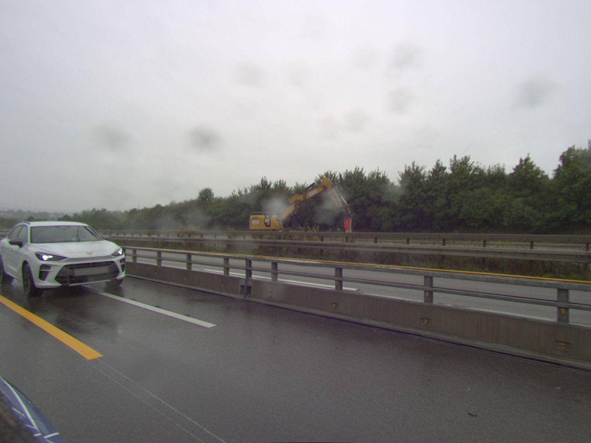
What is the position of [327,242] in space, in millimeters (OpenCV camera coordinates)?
(1443, 886, 16079)

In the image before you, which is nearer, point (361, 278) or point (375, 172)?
point (361, 278)

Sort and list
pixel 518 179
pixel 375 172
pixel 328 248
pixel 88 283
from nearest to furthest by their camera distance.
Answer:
pixel 88 283 < pixel 328 248 < pixel 518 179 < pixel 375 172

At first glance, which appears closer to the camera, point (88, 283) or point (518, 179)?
point (88, 283)

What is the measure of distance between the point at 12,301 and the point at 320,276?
7.06m

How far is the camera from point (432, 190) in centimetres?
3713

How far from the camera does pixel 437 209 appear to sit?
1427 inches

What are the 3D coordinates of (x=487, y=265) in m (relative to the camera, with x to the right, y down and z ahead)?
(6.09, 1.37, 11.38)

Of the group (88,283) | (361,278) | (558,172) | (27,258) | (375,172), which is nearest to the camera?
(27,258)

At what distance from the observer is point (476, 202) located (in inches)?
1340

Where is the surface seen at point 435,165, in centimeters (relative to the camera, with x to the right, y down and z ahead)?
(1476, -574, 3795)

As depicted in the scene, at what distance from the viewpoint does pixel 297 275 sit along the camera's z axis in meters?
10.6

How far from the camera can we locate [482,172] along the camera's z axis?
35.3 metres

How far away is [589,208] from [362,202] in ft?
69.6

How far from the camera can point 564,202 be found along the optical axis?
93.3ft

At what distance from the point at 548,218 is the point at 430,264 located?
78.8 feet

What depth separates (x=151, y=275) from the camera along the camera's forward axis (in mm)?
9979

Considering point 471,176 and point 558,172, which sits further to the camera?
point 471,176

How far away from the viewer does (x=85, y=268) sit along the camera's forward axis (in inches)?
340

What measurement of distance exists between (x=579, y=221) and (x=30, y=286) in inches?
1418

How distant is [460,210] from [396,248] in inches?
1017

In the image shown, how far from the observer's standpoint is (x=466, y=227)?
3552cm

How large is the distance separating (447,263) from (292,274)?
5262 millimetres
